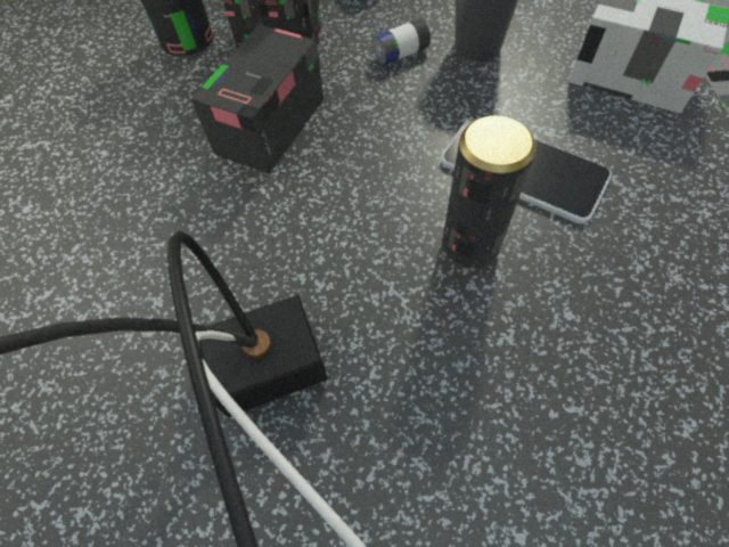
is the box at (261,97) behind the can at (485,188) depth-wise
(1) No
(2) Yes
2
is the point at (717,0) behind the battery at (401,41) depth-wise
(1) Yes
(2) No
1
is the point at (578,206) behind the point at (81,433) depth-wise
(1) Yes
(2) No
1
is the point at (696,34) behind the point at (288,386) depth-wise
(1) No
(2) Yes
2
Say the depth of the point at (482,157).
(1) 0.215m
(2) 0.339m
2
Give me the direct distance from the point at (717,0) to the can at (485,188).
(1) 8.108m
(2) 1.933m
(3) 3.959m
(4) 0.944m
2
